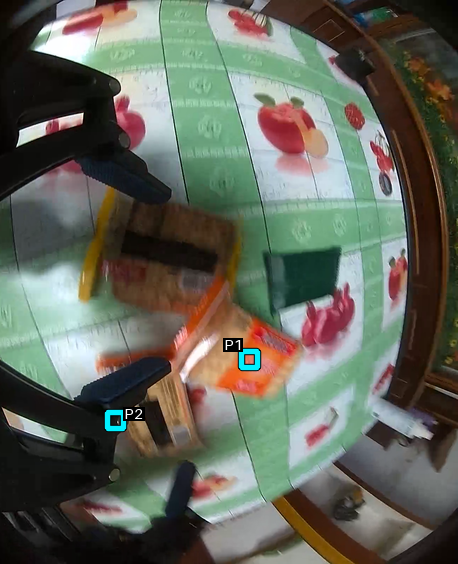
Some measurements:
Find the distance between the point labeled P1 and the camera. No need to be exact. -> In camera coordinates, the point labeled P1 has a depth of 14 cm.
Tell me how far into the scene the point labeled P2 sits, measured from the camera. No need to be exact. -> The point labeled P2 sits 6 cm from the camera.
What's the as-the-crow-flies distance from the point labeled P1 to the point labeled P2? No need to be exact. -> The segment joining the point labeled P1 and the point labeled P2 has a length of 9 cm.
